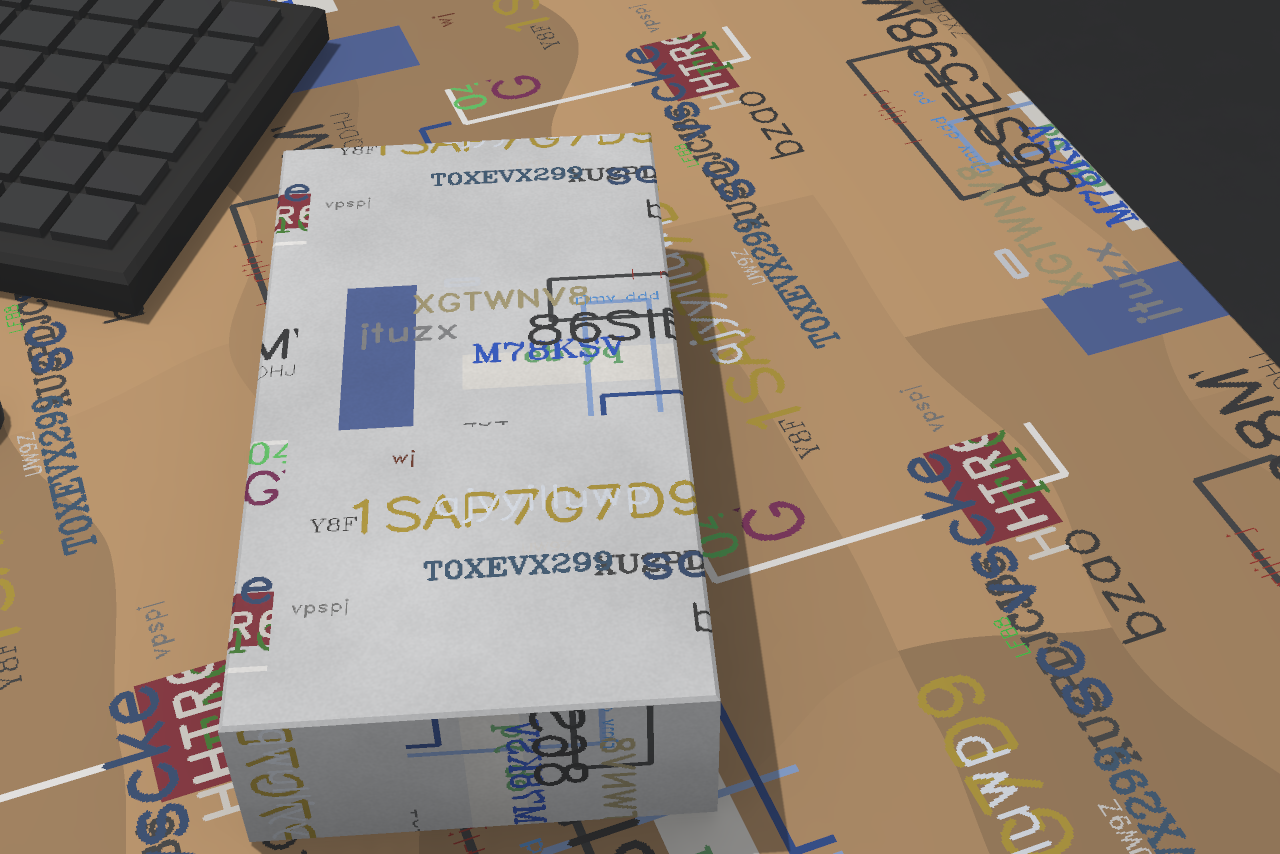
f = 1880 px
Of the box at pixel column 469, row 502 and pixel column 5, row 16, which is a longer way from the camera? Pixel column 5, row 16.
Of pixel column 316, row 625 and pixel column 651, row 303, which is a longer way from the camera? Pixel column 651, row 303.
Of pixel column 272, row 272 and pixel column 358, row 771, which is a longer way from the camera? Pixel column 272, row 272.
